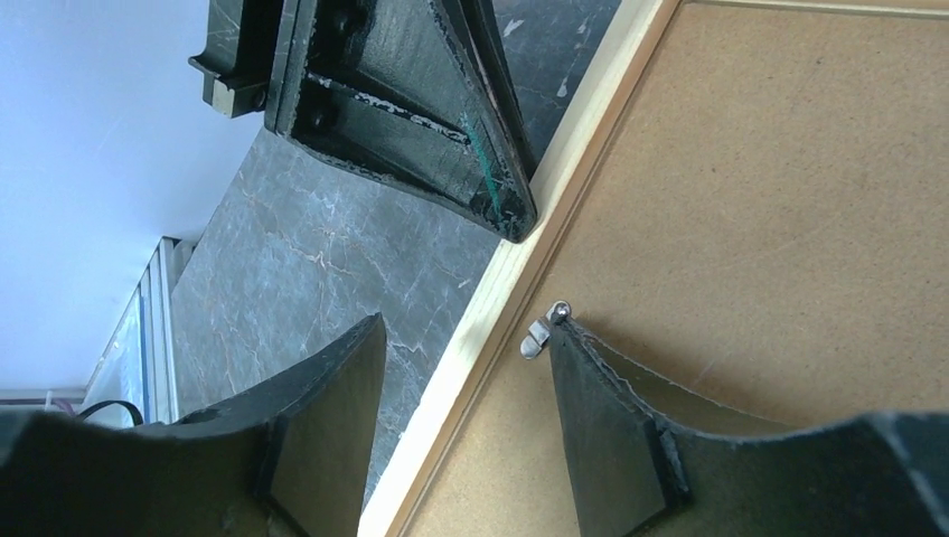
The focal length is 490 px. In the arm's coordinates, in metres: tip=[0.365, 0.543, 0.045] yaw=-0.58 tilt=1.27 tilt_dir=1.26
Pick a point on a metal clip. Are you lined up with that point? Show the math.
Metal clip: pixel (538, 330)
Going straight down, the gripper lands at: (502, 331)
Offset right in the picture ~ 0.012 m
Offset up in the picture ~ 0.000 m
Picture right, in the arm's axes = (cos(yaw), sin(yaw)) = (cos(-0.58), sin(-0.58)) = (0.836, -0.548)
Picture up, in the arm's axes = (-sin(yaw), cos(yaw)) = (0.548, 0.836)
Move = offset right * picture right + offset up * picture up = 0.012 * (0.836, -0.548) + 0.000 * (0.548, 0.836) = (0.010, -0.007) m
New position = tip + move = (0.365, 0.543) + (0.010, -0.007) = (0.375, 0.536) m
Length of the move = sqrt(0.010**2 + (-0.007)**2) = 0.012 m
Lined up (within 0.02 m)? 0.012 < 0.02, so yes
